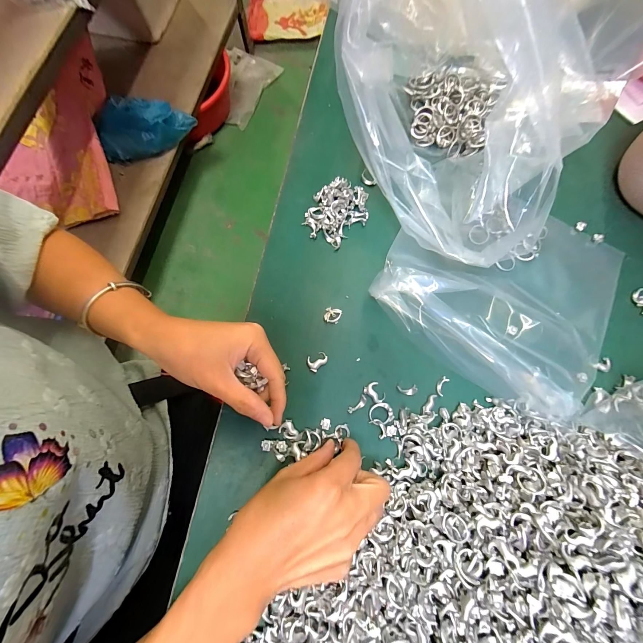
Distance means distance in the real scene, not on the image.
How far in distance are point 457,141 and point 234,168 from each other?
1040 millimetres

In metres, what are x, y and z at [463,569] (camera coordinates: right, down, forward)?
(0.102, 0.178, 0.210)

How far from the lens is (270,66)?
1.243 meters

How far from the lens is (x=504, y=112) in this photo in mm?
211

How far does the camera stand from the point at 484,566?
0.206m

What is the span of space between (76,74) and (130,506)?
4.352 feet

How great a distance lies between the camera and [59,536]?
0.194 meters

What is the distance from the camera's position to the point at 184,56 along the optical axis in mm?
996

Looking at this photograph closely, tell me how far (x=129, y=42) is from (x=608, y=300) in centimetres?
155.0

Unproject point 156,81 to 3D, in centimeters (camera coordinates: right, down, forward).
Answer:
(-56.9, -82.9, 100.9)

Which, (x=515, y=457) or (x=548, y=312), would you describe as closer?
(x=515, y=457)

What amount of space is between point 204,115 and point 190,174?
10.33 inches

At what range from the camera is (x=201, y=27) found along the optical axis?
103.3 centimetres

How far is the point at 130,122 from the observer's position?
0.851 m

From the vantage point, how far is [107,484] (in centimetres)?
22.6

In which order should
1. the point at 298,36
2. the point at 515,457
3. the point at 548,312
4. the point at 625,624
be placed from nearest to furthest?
the point at 625,624 < the point at 515,457 < the point at 548,312 < the point at 298,36

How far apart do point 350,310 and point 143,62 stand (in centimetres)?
132.3

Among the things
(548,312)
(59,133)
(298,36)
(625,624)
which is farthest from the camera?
(298,36)

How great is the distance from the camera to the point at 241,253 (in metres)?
1.115

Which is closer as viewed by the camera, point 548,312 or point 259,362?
point 259,362

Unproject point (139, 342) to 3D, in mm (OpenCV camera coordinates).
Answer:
(-137, 16, 220)

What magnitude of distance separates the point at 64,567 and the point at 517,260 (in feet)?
1.543

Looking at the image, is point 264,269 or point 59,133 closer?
point 264,269
